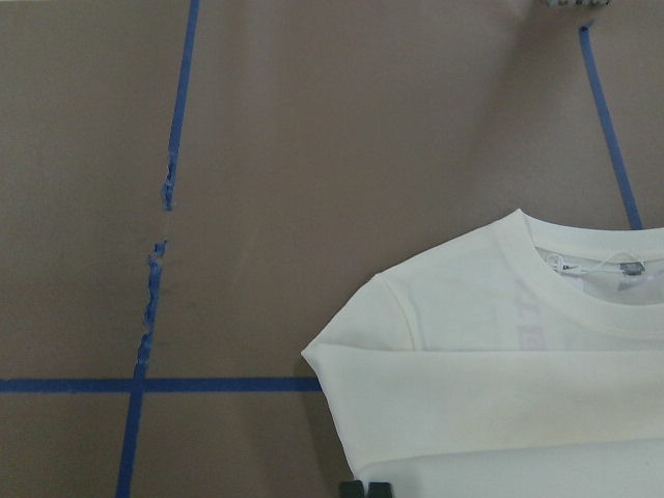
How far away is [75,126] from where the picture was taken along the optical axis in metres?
0.46

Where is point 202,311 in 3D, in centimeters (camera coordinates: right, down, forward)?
(-10.2, 4.7, 38.1)

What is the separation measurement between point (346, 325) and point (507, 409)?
5.09 inches

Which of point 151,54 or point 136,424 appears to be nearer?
point 136,424

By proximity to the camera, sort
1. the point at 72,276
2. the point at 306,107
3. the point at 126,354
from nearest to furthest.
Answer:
the point at 126,354
the point at 72,276
the point at 306,107

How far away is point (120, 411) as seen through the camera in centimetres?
35.2

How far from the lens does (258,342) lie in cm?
37.0

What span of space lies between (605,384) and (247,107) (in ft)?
1.24

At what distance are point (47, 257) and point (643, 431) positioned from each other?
18.72 inches

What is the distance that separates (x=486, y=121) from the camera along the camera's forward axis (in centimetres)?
44.6

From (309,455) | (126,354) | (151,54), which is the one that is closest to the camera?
(309,455)

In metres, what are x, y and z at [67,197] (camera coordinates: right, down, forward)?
(-0.233, -0.048, 0.425)

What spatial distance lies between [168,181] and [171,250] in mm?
68

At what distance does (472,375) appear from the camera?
0.35 metres

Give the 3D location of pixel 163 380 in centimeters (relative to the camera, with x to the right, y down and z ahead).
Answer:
(-12.6, 9.6, 36.0)

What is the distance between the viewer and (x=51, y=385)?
14.22 inches

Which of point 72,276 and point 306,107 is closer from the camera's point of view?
point 72,276

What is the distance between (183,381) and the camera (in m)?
0.36

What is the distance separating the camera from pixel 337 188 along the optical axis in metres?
0.42

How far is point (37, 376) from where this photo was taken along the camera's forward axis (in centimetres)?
36.4

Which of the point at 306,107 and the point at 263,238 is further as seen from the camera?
the point at 306,107

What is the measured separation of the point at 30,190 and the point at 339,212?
0.28m

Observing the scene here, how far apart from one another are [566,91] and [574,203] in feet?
0.40
